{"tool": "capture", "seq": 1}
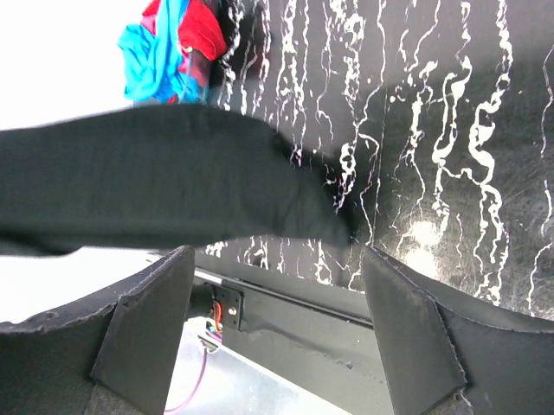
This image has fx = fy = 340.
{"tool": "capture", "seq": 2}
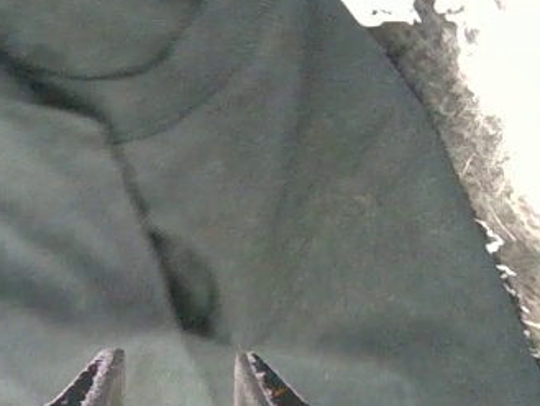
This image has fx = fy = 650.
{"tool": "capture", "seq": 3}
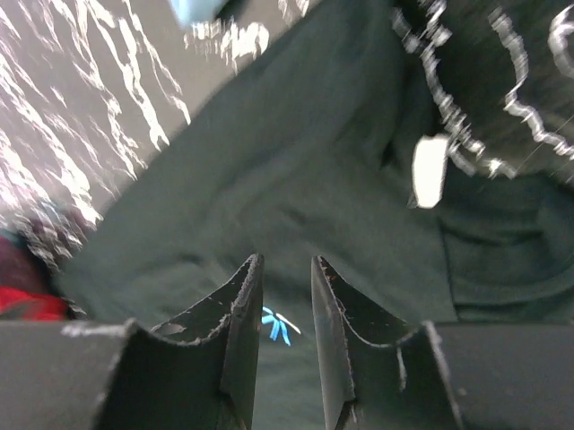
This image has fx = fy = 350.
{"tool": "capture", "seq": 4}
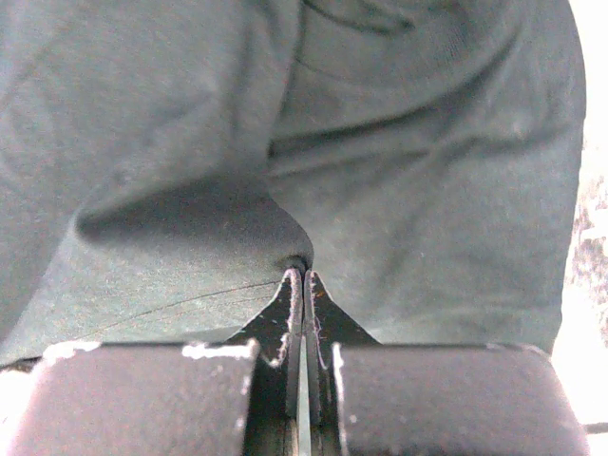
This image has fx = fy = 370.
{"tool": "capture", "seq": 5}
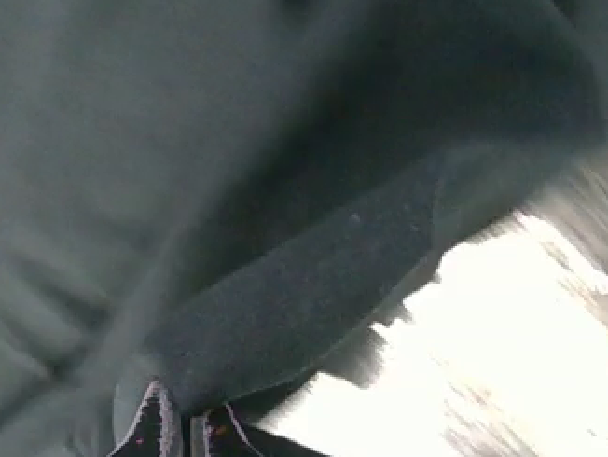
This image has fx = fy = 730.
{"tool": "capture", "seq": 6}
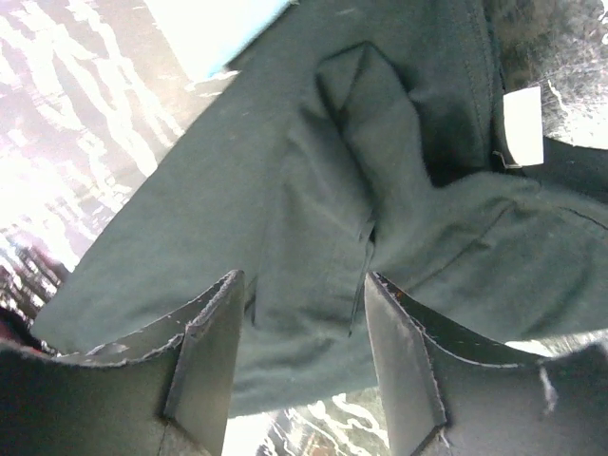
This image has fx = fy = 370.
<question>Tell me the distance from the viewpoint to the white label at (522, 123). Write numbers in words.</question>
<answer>sixteen centimetres</answer>
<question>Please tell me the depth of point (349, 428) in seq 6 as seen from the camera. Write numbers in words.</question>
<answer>thirty-six centimetres</answer>
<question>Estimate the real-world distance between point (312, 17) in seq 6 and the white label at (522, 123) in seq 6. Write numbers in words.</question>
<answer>twelve centimetres</answer>
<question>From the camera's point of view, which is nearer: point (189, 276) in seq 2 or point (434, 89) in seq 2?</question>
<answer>point (434, 89) in seq 2</answer>
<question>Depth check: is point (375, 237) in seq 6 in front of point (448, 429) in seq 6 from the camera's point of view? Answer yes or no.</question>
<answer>no</answer>
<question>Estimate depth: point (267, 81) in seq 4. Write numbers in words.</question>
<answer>eighteen centimetres</answer>
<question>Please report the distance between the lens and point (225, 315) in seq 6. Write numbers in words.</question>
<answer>twelve centimetres</answer>
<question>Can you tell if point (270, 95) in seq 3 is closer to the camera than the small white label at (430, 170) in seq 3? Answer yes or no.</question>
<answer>no</answer>
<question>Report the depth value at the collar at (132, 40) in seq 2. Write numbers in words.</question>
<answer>twenty-one centimetres</answer>
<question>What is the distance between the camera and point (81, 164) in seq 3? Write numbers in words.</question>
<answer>forty-two centimetres</answer>
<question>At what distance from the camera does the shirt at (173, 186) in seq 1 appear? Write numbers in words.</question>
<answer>thirty-seven centimetres</answer>
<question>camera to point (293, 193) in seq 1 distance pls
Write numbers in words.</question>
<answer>forty-four centimetres</answer>
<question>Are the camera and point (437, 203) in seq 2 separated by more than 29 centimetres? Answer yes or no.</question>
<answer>no</answer>
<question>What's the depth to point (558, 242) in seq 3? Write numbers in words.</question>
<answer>seventeen centimetres</answer>
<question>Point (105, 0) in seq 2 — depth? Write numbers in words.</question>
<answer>twenty centimetres</answer>
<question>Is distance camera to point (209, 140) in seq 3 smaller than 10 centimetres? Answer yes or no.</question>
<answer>no</answer>
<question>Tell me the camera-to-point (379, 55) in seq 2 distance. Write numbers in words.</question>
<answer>nineteen centimetres</answer>
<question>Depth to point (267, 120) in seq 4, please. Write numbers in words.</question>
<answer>nineteen centimetres</answer>
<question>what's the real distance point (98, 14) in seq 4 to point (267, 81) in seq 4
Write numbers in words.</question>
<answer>nine centimetres</answer>
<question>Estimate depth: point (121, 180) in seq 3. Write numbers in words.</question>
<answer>thirty-eight centimetres</answer>
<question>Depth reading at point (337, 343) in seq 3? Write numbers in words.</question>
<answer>seven centimetres</answer>
